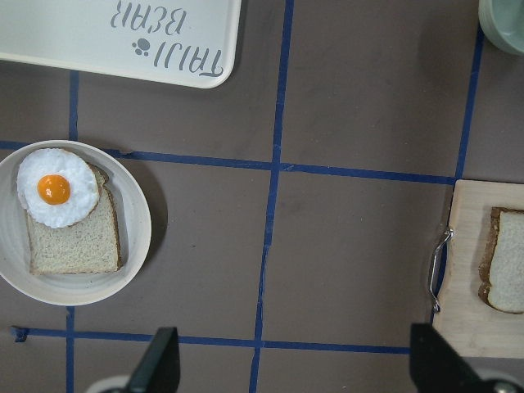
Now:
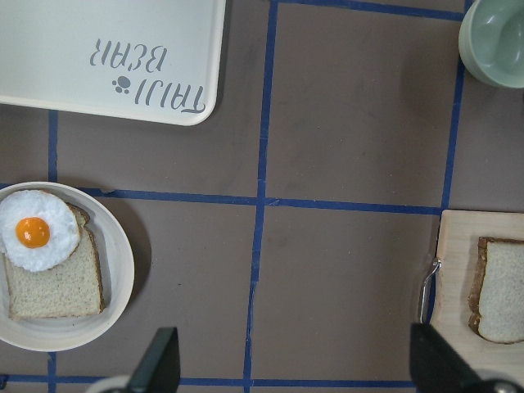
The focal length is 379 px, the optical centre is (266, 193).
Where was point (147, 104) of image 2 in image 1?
[166, 66]
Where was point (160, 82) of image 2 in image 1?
[179, 45]
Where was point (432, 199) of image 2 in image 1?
[446, 168]
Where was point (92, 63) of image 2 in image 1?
[113, 25]
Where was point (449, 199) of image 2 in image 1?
[464, 169]
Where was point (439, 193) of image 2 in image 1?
[453, 163]
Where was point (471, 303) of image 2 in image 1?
[481, 272]
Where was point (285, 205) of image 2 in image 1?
[299, 171]
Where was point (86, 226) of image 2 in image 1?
[105, 185]
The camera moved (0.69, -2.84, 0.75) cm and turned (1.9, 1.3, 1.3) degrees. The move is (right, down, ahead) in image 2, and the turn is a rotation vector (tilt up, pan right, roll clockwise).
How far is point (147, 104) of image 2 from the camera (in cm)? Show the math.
Match in image 1: (166, 66)
Lens distortion: small
Corrected for the turn = (166, 66) rotated by (-1.9, -1.3, -1.3) degrees = (155, 81)
Shift in y = 81 − 104 = -23 px
Pixels from centre = 81 − 193 = -112 px
Depth = (focal length × move down − pixels from centre × move ahead) / shift = (379 × (-2.84) − (-112) × 0.75) / (-23) = (-1076.36 − (-84)) / (-23) = -992.36 / (-23) = 43.1 cm
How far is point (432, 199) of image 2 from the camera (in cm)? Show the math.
Match in image 1: (446, 168)
Lens distortion: small
Corrected for the turn = (446, 168) rotated by (-1.9, -1.3, -1.3) degrees = (435, 177)
Shift in y = 177 − 199 = -22 px
Pixels from centre = 177 − 193 = -16 px
Depth = (focal length × move down − pixels from centre × move ahead) / shift = (379 × (-2.84) − (-16) × 0.75) / (-22) = (-1076.36 − (-12)) / (-22) = -1064.36 / (-22) = 48.4 cm
